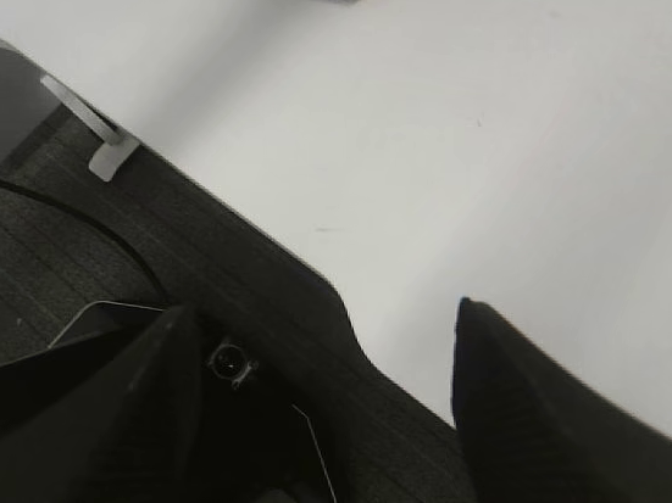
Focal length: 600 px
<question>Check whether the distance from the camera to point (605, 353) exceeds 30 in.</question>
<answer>no</answer>
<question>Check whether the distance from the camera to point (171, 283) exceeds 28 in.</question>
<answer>yes</answer>
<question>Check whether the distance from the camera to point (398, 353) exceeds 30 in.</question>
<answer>no</answer>
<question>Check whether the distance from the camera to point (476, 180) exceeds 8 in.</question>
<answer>yes</answer>
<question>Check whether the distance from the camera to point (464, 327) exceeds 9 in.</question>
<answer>no</answer>
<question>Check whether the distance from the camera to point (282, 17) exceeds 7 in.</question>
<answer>yes</answer>
